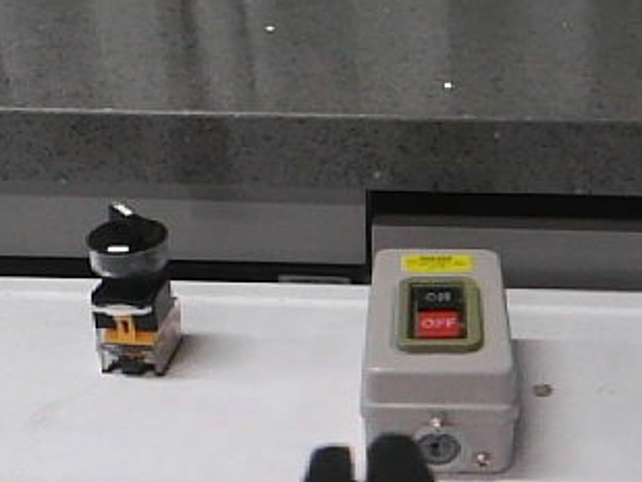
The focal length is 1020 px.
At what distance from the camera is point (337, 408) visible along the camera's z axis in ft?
1.446

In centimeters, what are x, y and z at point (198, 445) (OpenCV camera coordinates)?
(-5.0, 8.4, 42.2)

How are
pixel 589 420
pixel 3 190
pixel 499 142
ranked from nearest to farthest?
pixel 589 420 → pixel 499 142 → pixel 3 190

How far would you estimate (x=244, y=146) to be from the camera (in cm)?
50.3

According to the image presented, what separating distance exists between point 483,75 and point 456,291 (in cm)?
17.1

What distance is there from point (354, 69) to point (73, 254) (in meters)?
0.182

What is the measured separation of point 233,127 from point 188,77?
0.070 m

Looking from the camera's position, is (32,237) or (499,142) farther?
(32,237)

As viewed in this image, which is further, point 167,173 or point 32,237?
point 32,237

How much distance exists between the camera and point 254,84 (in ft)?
1.772

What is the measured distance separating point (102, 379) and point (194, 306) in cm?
7.1

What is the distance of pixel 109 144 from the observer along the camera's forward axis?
51.0 centimetres

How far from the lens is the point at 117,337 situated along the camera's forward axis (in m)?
0.460

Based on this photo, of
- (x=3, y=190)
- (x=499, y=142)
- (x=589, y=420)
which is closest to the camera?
(x=589, y=420)

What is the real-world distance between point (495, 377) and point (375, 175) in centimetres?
15.7

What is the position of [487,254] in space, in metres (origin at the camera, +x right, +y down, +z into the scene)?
(0.074, 0.006, 0.452)

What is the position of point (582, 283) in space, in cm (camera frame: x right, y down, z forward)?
(13.7, 2.2, 52.9)

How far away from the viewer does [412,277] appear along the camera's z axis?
436 mm

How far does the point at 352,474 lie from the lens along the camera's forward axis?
4.08 inches

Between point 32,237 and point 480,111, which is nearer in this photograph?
point 480,111

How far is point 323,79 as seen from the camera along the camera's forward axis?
0.545 metres

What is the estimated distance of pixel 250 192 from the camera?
527mm

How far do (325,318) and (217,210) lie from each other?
8.4cm
